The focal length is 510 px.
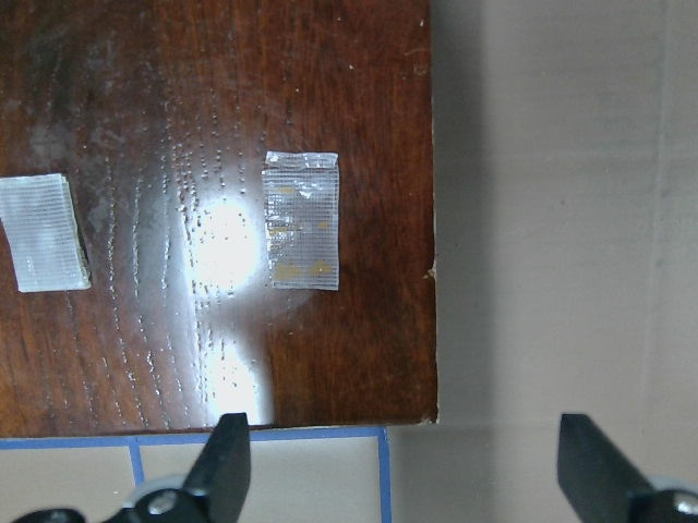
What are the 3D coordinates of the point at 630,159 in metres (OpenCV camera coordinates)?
(0.225, -0.084, 0.407)

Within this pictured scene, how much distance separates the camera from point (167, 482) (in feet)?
1.57

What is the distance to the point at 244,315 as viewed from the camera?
0.23m

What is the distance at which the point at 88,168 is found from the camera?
0.720 ft

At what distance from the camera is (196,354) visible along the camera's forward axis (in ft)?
0.78

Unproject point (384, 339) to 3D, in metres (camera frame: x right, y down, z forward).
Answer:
(0.015, 0.035, 0.232)

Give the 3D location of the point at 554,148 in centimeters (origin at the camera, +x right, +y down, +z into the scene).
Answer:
(16.3, -9.2, 40.7)

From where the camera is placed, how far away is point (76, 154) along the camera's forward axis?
218 mm

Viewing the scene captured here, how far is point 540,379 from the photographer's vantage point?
0.45 meters

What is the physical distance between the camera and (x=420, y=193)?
0.715 ft

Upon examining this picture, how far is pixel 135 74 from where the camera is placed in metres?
0.21

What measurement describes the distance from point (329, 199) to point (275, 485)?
359mm

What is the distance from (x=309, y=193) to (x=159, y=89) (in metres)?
0.08

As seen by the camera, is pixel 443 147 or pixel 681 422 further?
pixel 681 422

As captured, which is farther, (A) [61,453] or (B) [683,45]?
(A) [61,453]

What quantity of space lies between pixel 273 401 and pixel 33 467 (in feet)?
1.26

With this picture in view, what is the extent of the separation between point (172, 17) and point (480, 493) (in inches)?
18.08

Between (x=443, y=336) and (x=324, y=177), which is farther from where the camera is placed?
(x=443, y=336)

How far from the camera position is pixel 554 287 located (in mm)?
431

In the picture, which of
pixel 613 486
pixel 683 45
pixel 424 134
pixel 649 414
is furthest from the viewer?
pixel 649 414

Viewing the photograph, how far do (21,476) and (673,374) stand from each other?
615mm

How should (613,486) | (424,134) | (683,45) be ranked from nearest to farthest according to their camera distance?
(613,486)
(424,134)
(683,45)

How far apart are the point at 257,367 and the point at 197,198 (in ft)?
0.27
